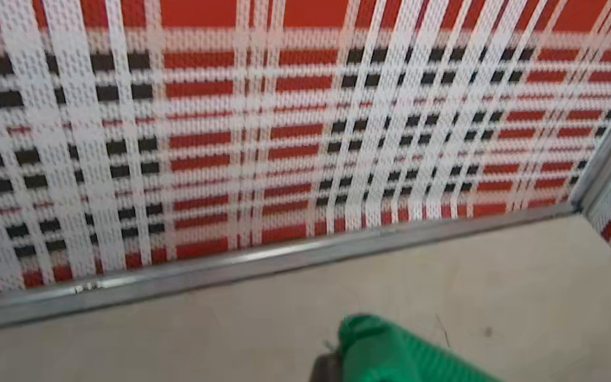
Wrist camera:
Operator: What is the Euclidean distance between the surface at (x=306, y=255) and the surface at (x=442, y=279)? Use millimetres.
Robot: 194 mm.
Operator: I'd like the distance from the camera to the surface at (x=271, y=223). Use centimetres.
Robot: 66 cm.
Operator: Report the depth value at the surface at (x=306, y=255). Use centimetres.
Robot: 65 cm.
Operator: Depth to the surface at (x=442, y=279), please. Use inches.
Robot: 25 in.
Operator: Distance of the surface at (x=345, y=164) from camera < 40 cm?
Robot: No.
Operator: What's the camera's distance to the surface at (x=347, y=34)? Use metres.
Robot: 0.47 m.
